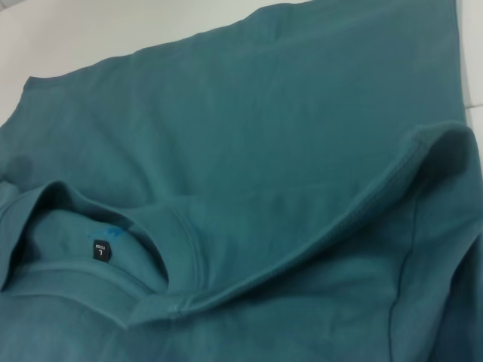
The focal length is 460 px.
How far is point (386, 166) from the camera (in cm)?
28.8
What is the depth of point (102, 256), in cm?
33.7
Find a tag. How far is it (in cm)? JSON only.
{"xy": [100, 250], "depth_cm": 34.2}
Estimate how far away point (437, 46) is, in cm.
35.3
